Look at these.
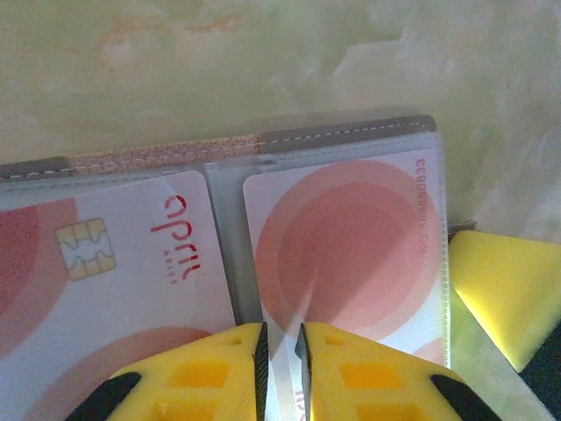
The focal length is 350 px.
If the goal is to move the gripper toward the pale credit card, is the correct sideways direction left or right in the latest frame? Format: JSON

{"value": "left"}

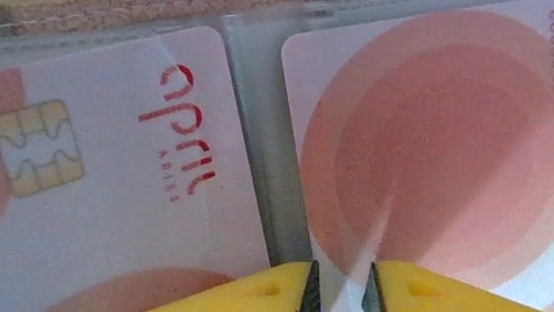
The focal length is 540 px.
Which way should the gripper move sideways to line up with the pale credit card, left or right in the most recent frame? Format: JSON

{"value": "left"}

